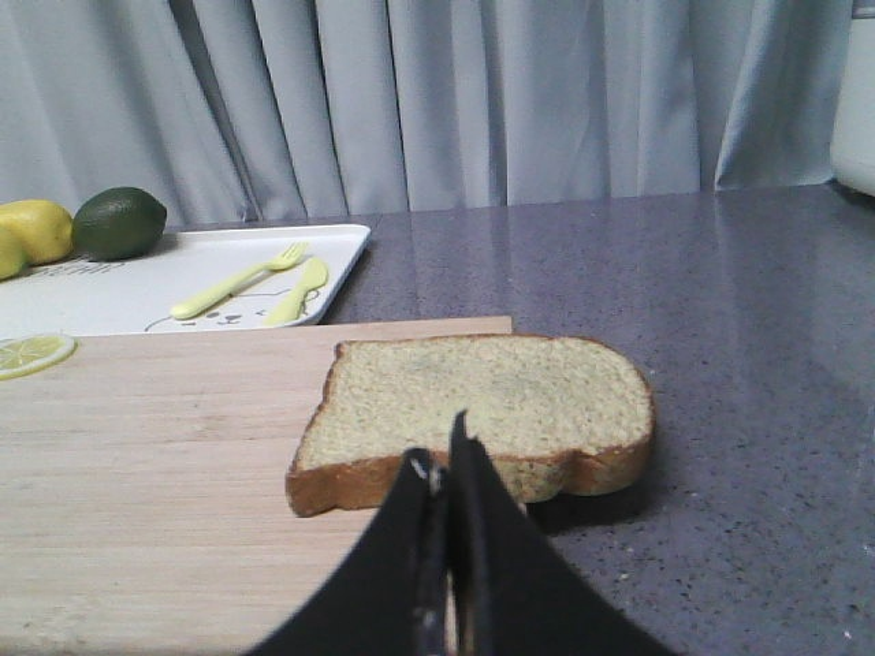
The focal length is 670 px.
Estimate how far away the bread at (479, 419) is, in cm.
26.5
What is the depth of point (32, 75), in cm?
73.8
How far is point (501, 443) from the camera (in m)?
0.246
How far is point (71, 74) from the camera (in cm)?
73.5
